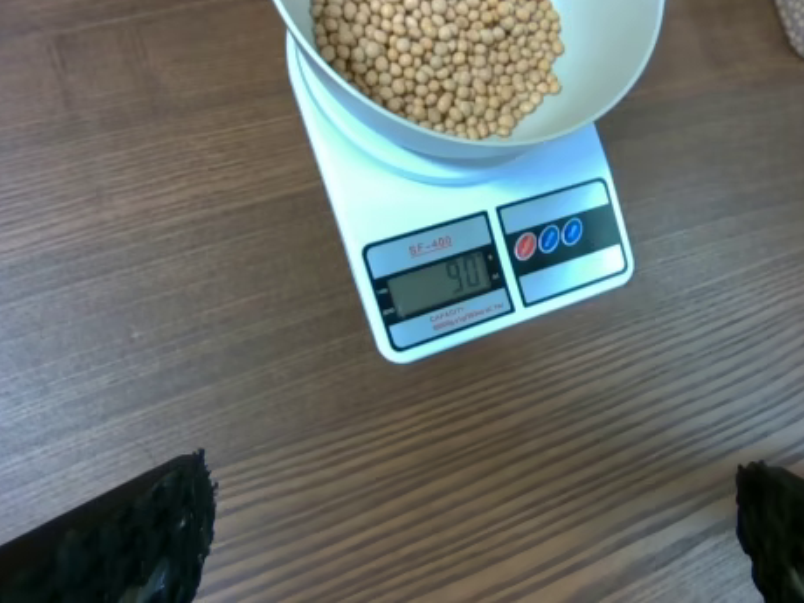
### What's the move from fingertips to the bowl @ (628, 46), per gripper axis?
right: 6.2 centimeters, up: 5.9 centimeters, forward: 20.1 centimeters

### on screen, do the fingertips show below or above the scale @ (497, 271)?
below

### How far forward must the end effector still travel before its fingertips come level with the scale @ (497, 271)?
~20.1 centimeters

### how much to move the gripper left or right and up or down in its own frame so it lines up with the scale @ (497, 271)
right: 0.4 centimeters, down: 5.1 centimeters

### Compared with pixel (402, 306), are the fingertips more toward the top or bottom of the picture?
bottom

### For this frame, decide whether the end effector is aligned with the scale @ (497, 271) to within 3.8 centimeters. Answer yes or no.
no

